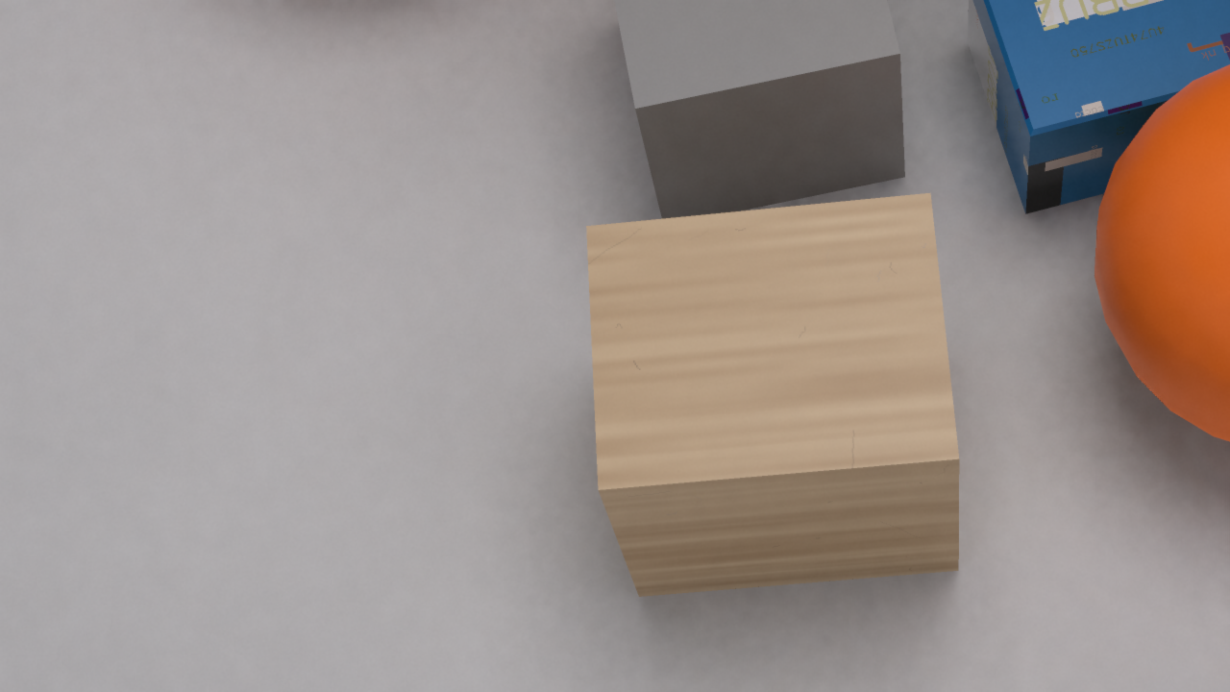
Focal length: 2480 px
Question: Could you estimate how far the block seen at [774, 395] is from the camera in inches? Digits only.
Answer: 15.9

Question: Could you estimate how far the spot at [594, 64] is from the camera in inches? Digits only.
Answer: 19.7

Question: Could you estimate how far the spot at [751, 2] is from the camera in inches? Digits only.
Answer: 17.5

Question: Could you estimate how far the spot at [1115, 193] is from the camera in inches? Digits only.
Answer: 16.7

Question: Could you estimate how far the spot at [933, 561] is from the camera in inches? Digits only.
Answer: 17.4

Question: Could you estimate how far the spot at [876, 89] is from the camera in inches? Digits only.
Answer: 17.6

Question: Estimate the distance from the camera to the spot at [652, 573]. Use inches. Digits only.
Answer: 17.4

